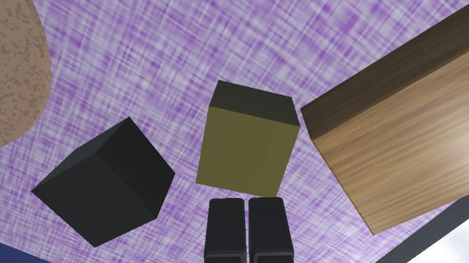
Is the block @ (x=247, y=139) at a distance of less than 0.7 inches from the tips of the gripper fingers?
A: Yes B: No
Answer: B
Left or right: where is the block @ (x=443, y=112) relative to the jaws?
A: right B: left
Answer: A
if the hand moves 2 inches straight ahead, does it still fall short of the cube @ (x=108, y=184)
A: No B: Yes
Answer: A
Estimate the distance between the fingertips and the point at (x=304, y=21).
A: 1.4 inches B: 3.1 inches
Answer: B
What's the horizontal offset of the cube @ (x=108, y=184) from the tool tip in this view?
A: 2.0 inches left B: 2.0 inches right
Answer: A
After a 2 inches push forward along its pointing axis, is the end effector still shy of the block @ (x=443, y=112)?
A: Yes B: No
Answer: B
